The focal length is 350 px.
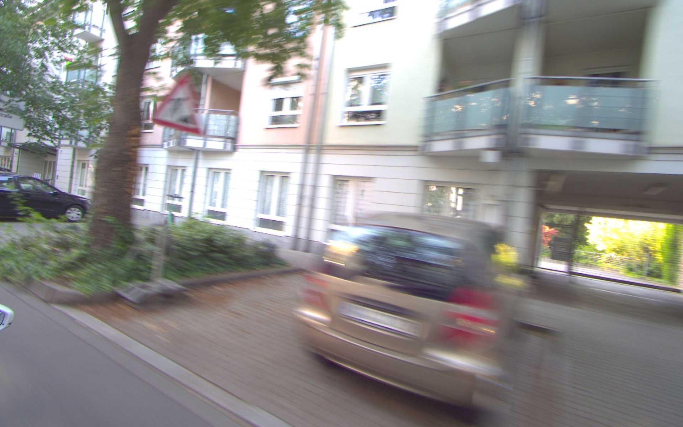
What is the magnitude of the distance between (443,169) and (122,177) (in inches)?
264

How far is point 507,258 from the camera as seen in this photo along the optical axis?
3.63m

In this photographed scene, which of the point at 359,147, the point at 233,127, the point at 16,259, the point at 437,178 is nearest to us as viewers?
the point at 16,259

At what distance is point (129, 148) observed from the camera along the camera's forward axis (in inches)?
198

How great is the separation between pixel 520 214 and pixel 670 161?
103 inches

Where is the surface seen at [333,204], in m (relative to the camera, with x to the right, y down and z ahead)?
(-0.30, -0.53, 10.55)

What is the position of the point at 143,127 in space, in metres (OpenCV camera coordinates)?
(-2.93, -1.35, 5.15)

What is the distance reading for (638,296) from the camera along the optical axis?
11204 millimetres

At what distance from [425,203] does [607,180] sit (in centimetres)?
430

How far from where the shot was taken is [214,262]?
658 centimetres

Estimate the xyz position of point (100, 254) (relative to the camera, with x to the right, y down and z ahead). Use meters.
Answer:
(-3.42, 0.42, 4.96)

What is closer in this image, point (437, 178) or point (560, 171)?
point (560, 171)

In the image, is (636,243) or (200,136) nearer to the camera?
(200,136)

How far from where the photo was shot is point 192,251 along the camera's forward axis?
243 inches

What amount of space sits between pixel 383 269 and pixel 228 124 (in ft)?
37.0

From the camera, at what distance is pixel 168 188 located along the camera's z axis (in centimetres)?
1511

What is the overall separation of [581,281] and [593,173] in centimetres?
867

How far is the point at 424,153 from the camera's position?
339 inches

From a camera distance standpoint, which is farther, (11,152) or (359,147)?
(11,152)

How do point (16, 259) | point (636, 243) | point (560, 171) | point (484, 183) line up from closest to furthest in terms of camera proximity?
1. point (16, 259)
2. point (560, 171)
3. point (484, 183)
4. point (636, 243)

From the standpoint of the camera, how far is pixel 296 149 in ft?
36.5

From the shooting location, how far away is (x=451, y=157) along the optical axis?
28.0 ft

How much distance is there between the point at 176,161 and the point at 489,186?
12328 mm
